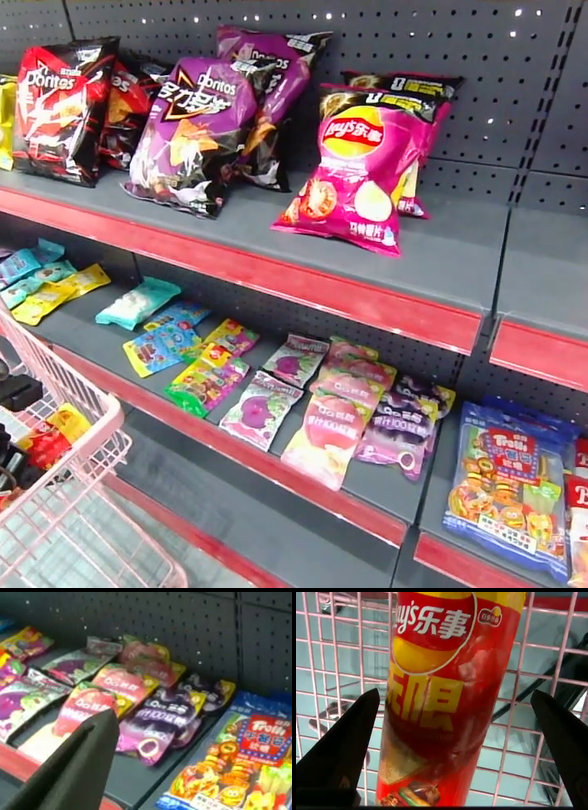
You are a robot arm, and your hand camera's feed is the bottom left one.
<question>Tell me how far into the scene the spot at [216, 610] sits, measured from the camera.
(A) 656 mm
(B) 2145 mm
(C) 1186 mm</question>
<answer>(A)</answer>
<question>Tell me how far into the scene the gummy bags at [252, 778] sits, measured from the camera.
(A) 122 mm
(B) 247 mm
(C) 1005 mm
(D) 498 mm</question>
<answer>(D)</answer>
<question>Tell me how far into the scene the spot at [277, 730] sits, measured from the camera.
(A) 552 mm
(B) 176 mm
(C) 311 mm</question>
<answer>(A)</answer>
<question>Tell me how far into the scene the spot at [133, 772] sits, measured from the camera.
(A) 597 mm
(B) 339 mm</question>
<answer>(A)</answer>
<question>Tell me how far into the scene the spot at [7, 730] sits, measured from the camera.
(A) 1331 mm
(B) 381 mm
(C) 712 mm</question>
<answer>(C)</answer>
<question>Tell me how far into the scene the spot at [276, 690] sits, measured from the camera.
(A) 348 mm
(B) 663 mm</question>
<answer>(B)</answer>
